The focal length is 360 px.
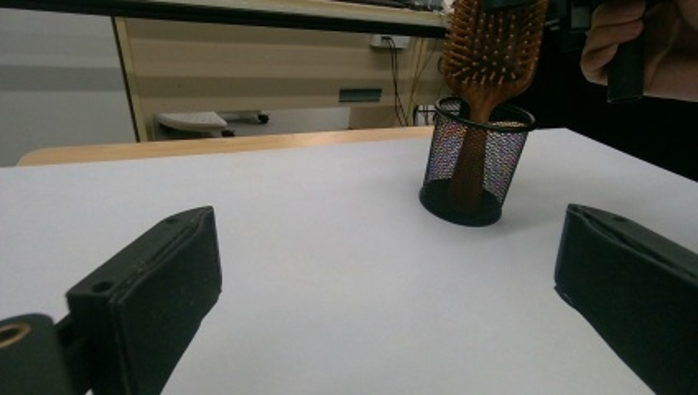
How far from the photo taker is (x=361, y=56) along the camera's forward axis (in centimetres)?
149.2

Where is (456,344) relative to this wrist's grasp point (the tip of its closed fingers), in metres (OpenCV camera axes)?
(0.056, 0.082, 0.103)

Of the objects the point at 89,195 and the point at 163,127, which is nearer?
the point at 89,195

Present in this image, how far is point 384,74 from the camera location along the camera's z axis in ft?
5.176

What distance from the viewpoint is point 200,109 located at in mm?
1351

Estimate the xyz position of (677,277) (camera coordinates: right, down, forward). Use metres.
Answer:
(0.058, 0.014, 0.063)

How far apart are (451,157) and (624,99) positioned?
158mm

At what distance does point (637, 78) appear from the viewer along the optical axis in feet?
0.983

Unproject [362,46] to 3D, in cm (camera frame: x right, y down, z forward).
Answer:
(5.6, -62.2, 147.0)

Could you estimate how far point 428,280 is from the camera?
0.263 metres

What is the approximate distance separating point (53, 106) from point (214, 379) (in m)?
1.324

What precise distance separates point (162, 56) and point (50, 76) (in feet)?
1.052

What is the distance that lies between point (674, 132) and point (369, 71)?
1.057 meters

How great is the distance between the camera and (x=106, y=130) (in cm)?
121.3

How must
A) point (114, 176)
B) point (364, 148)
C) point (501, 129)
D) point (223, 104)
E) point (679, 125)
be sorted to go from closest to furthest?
1. point (501, 129)
2. point (114, 176)
3. point (364, 148)
4. point (679, 125)
5. point (223, 104)

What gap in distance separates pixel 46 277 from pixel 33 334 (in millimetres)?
229

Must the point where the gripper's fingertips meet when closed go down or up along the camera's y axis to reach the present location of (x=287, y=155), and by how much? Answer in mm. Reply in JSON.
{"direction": "up", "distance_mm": 57}

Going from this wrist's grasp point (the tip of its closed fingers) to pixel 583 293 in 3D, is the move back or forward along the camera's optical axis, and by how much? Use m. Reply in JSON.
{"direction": "back", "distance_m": 0.029}

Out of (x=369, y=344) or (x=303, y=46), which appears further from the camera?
(x=303, y=46)

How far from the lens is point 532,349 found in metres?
0.218

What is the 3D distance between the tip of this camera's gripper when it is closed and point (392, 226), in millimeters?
209

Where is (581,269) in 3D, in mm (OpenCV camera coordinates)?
(55, 17, 85)

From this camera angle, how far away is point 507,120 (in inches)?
13.21

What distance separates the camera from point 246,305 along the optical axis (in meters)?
0.225

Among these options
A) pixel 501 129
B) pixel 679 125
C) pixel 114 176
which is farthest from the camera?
pixel 679 125

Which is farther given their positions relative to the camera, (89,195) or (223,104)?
(223,104)

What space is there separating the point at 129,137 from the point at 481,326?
1373mm
